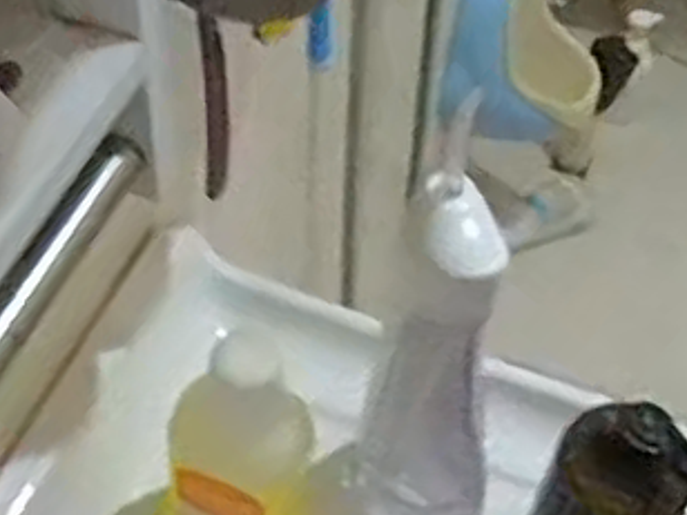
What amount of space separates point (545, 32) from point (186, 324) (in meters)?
0.989

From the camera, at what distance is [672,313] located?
1.946 meters

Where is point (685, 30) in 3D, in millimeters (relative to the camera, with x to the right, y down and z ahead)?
(539, -357, 1960)

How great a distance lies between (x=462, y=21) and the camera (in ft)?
5.171

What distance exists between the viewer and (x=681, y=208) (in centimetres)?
192.3

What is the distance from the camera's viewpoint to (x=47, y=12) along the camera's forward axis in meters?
0.415

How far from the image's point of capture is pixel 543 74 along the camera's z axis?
5.236 ft

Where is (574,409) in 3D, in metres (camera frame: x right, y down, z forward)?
(0.128, 0.084, 0.688)

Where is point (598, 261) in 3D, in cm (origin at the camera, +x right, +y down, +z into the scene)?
(39.2, 0.7, 191.0)

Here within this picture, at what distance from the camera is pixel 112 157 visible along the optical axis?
44.9 cm

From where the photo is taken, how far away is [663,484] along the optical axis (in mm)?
545

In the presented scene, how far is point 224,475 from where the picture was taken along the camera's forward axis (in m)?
0.577

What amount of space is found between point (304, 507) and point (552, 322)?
1.327 metres

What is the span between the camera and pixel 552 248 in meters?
1.896
